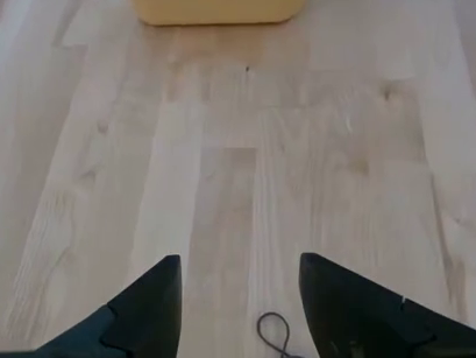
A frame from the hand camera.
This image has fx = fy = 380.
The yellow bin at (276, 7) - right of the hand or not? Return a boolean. true
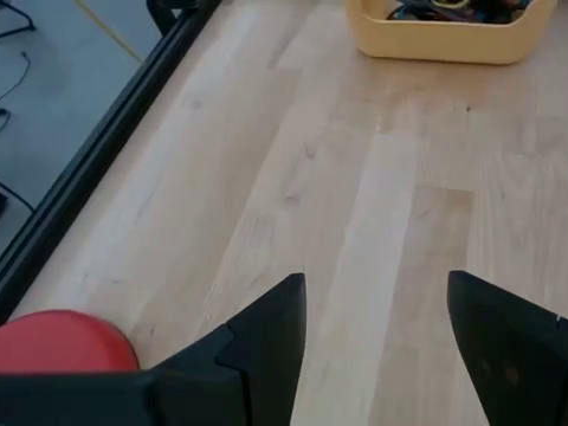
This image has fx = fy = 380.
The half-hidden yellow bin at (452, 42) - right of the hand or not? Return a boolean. true
